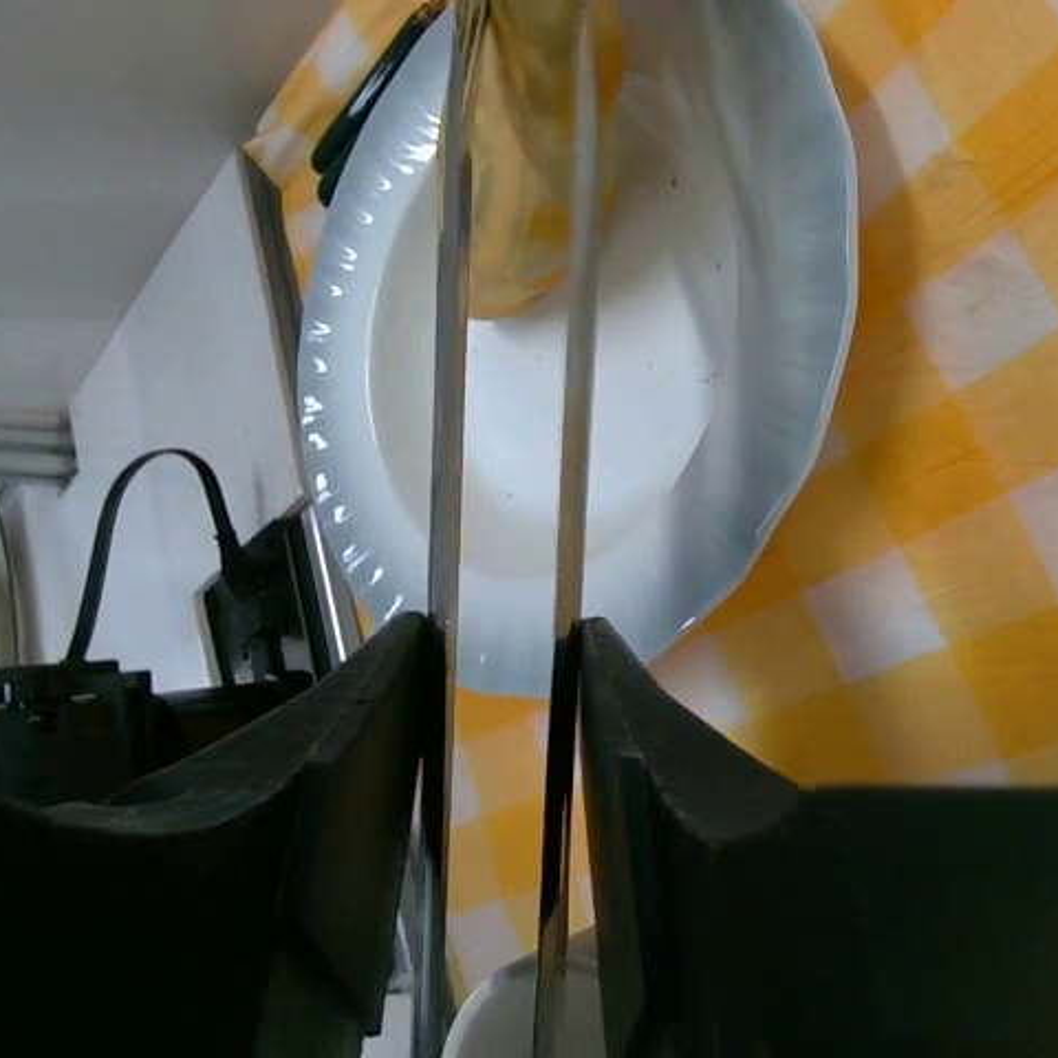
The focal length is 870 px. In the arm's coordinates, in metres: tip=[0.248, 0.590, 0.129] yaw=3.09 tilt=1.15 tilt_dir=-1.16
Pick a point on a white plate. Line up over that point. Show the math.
White plate: at (728, 276)
Spot straight below the gripper: (777, 625)
Gap right in the image: about -0.006 m
Gap up in the image: about 0.088 m
Image right, in the arm's axes = (cos(yaw), sin(yaw)) = (cos(3.09), sin(3.09)) = (-0.999, 0.052)
Image up, in the arm's axes = (-sin(yaw), cos(yaw)) = (-0.052, -0.999)
Move = gap right * image right + gap up * image up = -0.006 * (-0.999, 0.052) + 0.088 * (-0.052, -0.999) = (0.001, -0.088) m
Goal = tip + move = (0.248, 0.590) + (0.001, -0.088) = (0.249, 0.502) m
Distance to move = sqrt(0.001^2 + (-0.088)^2) = 0.088 m
Lined up to begin with (within 0.02 m)? 0.088 >= 0.02, so no
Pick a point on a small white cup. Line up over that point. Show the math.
Small white cup: at (494, 1026)
Spot straight below the gripper: (777, 625)
Gap right in the image: about -0.009 m
Gap up in the image: about -0.071 m
Image right, in the arm's axes = (cos(yaw), sin(yaw)) = (cos(3.09), sin(3.09)) = (-0.999, 0.052)
Image up, in the arm's axes = (-sin(yaw), cos(yaw)) = (-0.052, -0.999)
Move = gap right * image right + gap up * image up = -0.009 * (-0.999, 0.052) + (-0.071) * (-0.052, -0.999) = (0.013, 0.070) m
Goal = tip + move = (0.248, 0.590) + (0.013, 0.070) = (0.261, 0.660) m
Distance to move = sqrt(0.013^2 + 0.070^2) = 0.071 m
Lined up to begin with (within 0.02 m)? 0.071 >= 0.02, so no
